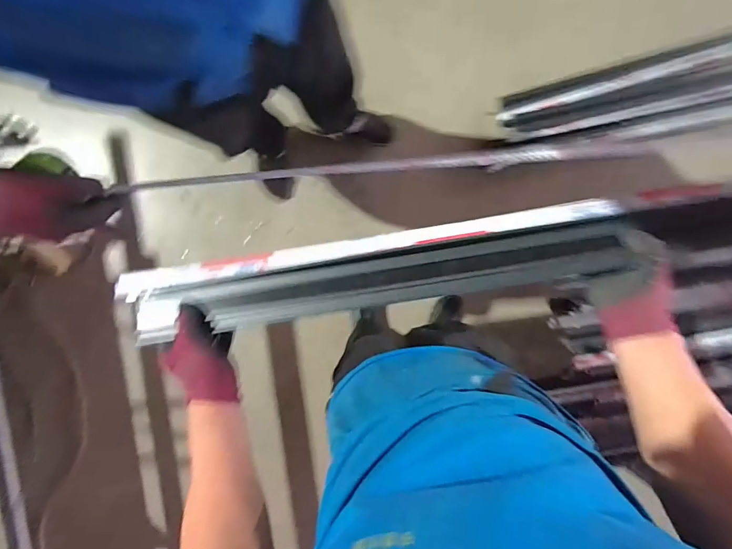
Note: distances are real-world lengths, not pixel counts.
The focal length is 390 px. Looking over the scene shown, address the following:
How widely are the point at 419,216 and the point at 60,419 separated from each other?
62.36 inches

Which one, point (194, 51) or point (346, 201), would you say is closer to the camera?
point (194, 51)

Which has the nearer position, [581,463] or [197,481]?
[581,463]

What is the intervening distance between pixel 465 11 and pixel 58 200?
135.0 centimetres

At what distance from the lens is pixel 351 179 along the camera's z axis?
1.371 m

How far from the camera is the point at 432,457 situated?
348 millimetres

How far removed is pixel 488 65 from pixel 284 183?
2.786 feet

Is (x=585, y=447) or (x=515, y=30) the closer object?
(x=585, y=447)

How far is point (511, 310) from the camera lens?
1479 mm

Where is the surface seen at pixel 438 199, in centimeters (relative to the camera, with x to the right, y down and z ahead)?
(27.2, -28.2, 145.2)

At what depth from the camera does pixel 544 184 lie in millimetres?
1364

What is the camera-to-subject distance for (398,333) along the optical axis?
141.5cm

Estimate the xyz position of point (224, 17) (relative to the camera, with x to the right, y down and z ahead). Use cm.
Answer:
(-14.3, -26.0, 39.1)

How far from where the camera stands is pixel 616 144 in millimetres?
1520

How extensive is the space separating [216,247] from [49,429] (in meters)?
0.971

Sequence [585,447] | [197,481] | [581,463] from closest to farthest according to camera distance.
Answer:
[581,463]
[585,447]
[197,481]

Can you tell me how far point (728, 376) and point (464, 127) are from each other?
1.186 metres

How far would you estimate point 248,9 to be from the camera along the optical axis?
0.427 meters

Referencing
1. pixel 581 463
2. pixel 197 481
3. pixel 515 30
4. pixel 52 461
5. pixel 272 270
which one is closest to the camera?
pixel 581 463

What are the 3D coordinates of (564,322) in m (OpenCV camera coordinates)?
(0.561, 0.136, 1.091)

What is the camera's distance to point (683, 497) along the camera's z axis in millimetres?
381

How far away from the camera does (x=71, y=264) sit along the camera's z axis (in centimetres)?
136.2

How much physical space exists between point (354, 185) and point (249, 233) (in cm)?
42.5
